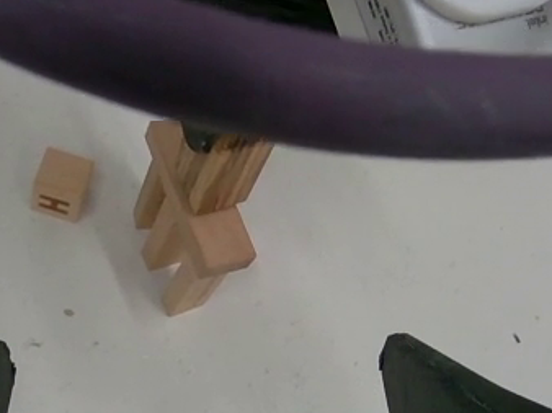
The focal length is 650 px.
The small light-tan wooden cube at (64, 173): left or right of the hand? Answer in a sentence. For alignment with the small light-tan wooden cube at (64, 173), the direction of travel is left.
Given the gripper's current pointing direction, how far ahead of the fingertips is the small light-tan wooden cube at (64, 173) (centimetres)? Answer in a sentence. Counting only the direction the gripper points, the small light-tan wooden cube at (64, 173) is ahead of the jaw tips by 21.0 cm.
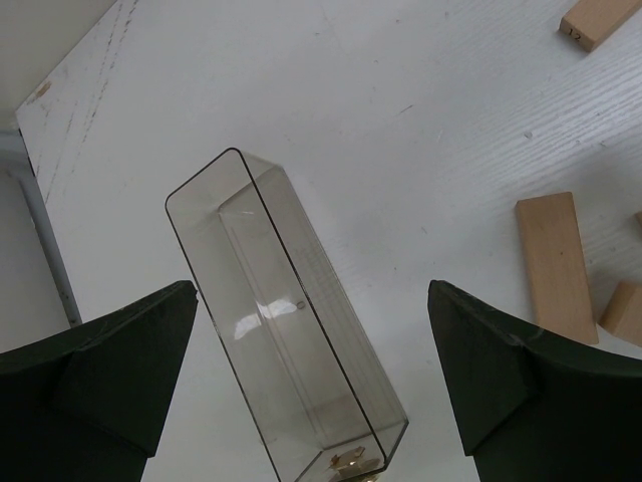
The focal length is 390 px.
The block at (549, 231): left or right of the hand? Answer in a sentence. For alignment with the block at (549, 231), the direction of travel is right.
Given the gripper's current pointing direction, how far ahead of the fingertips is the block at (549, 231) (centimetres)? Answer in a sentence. Counting only the direction the gripper points, the block at (549, 231) is ahead of the jaw tips by 7.1 cm.
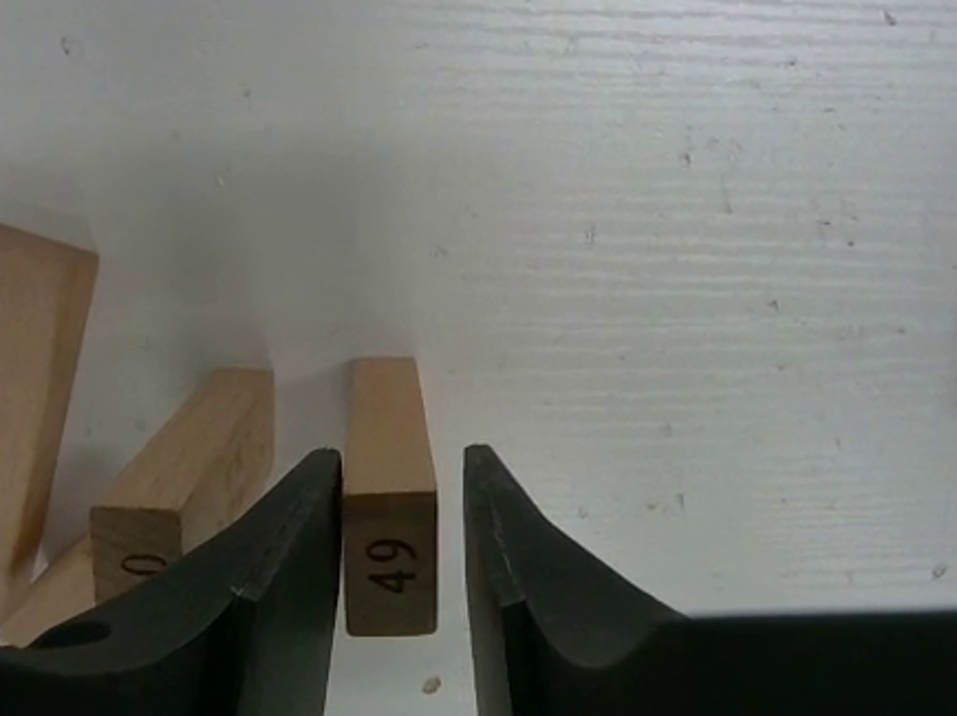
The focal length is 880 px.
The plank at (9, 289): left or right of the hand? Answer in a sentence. For alignment with the plank at (9, 289), the direction of travel is left.
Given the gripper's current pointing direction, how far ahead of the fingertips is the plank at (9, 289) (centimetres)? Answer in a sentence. Counting only the direction the gripper points, the plank at (9, 289) is ahead of the jaw tips by 4.7 cm.
